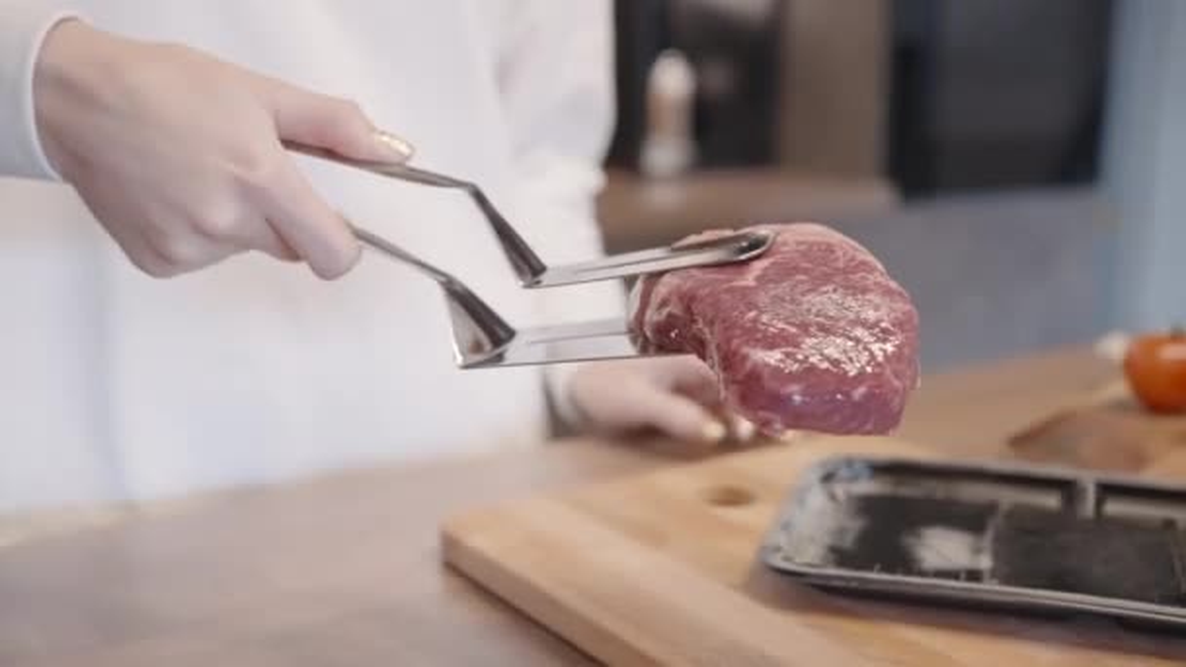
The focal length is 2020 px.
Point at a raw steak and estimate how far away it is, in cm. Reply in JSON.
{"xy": [792, 332], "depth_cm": 84.2}
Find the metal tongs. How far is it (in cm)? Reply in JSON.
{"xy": [531, 272], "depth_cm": 92.2}
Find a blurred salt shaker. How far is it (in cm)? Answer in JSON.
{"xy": [670, 117], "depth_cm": 239.4}
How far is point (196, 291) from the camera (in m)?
1.130
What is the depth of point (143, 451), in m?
1.130
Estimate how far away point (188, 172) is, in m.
0.840
